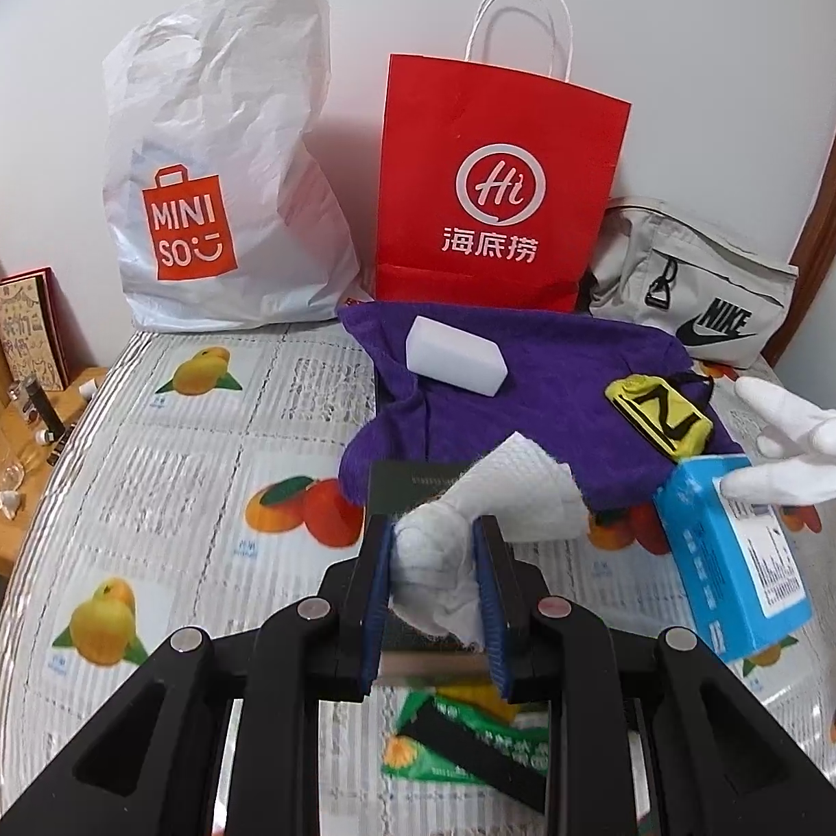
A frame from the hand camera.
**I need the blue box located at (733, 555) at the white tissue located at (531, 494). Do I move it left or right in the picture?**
Left

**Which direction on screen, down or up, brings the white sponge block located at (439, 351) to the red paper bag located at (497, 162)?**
Up

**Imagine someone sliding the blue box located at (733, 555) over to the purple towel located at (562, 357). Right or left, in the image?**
Left

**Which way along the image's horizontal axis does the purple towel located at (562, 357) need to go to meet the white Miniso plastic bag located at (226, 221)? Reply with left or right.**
Left

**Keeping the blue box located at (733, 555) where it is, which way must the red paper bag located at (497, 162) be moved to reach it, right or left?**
Right

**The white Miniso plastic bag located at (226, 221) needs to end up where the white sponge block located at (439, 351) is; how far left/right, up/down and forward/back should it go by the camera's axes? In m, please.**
0.170 meters to the right, 0.102 meters down, 0.061 meters forward

